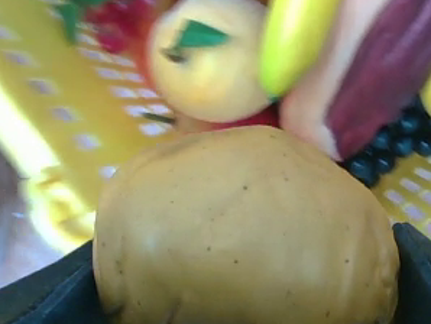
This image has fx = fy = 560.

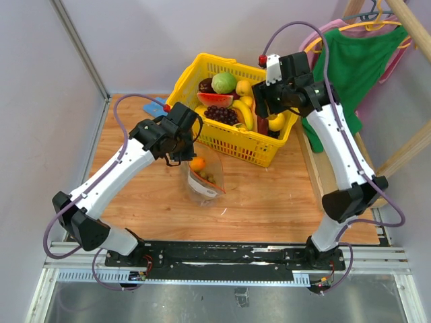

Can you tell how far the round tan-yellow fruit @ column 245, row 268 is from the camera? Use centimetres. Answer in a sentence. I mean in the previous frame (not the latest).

The round tan-yellow fruit @ column 245, row 268 has a depth from the camera of 9.9 cm.

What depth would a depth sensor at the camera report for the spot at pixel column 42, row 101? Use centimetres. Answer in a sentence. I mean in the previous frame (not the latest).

The spot at pixel column 42, row 101 has a depth from the camera of 24.9 cm.

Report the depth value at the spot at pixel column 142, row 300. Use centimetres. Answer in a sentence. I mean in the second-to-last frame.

Along the camera's viewing axis, the spot at pixel column 142, row 300 is 10.4 cm out.

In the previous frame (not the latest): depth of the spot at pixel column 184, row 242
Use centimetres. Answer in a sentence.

The picture puts the spot at pixel column 184, row 242 at a depth of 10.1 cm.

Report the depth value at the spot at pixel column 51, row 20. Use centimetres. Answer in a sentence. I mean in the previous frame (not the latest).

The distance from the camera to the spot at pixel column 51, row 20 is 32.9 cm.

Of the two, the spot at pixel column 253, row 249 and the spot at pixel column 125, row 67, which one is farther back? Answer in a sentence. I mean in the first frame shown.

Between the spot at pixel column 125, row 67 and the spot at pixel column 253, row 249, the one that lies farther from the camera is the spot at pixel column 125, row 67.

